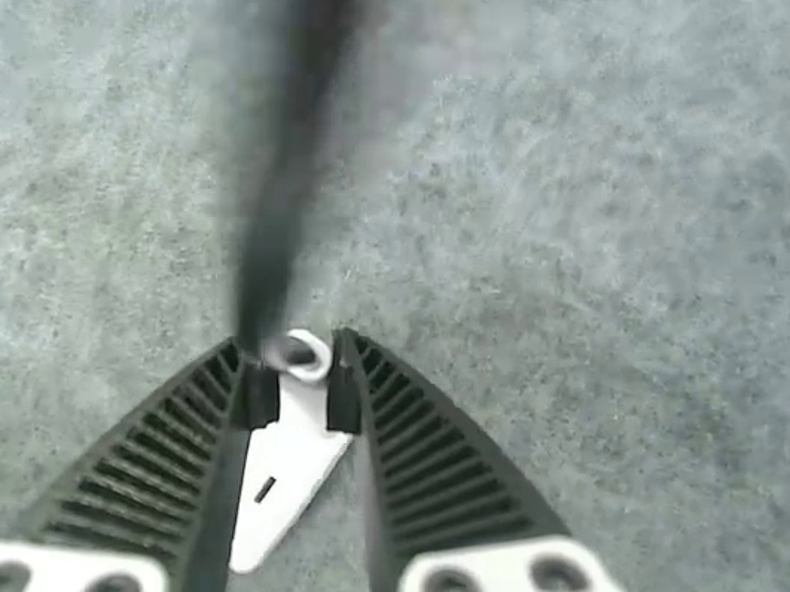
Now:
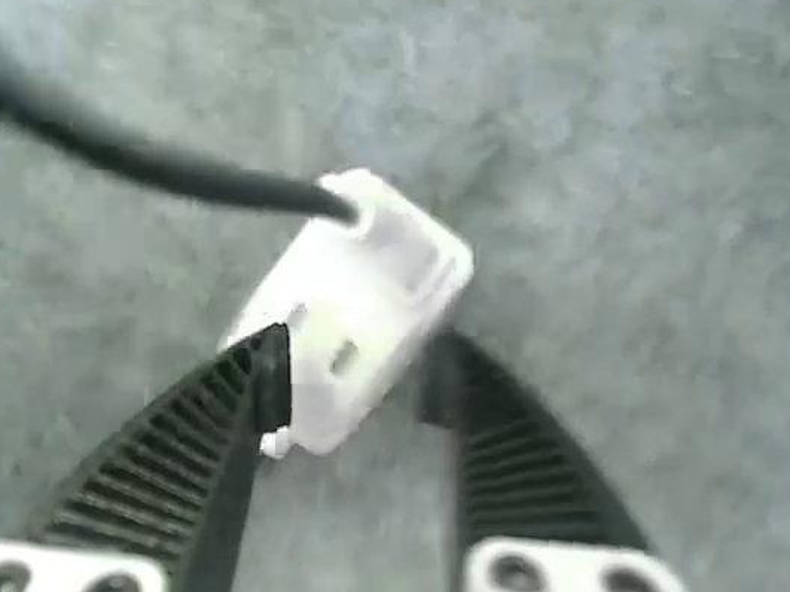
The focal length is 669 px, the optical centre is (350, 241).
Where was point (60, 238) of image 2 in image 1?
out of view
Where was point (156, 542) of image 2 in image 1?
on the gripper
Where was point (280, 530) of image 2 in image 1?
out of view
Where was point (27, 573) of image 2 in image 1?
on the gripper
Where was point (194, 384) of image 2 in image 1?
on the gripper
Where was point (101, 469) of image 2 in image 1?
on the gripper
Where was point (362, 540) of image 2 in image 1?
out of view
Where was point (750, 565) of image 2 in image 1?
out of view
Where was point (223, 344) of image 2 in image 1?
hidden
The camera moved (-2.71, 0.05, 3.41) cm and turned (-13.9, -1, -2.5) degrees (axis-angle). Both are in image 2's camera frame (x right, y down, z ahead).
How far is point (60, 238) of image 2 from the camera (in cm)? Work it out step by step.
Match in image 1: out of view, so can't triangulate
Estimated depth ≈ 15.5 cm
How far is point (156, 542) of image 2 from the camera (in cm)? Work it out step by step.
Match in image 1: it moves with the camera, so can't triangulate
Estimated depth ≈ 7.8 cm
